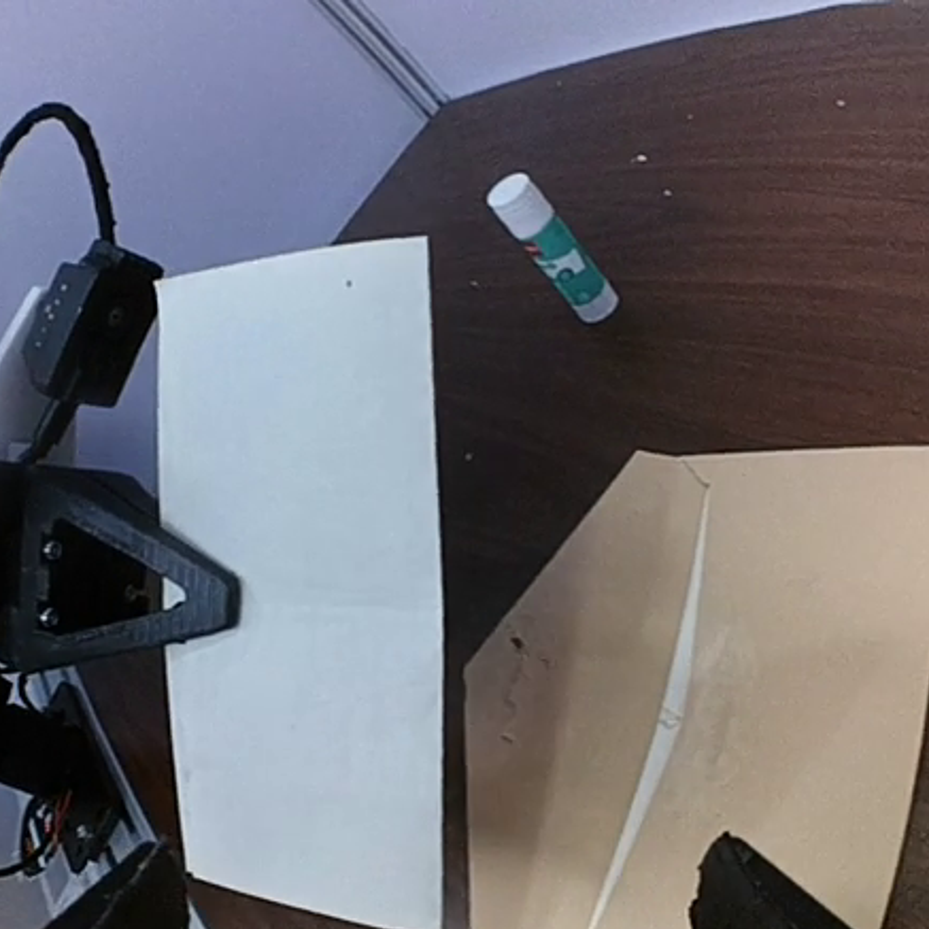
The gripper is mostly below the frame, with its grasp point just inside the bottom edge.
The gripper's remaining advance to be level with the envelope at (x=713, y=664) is 5.1 inches.
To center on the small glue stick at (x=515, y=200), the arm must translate right.
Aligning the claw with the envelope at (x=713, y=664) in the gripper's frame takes 3.8 inches right and 2.3 inches down.
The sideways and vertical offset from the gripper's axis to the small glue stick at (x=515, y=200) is 1.5 inches right and 3.6 inches up.
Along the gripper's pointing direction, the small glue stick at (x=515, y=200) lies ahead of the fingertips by 11.2 inches.
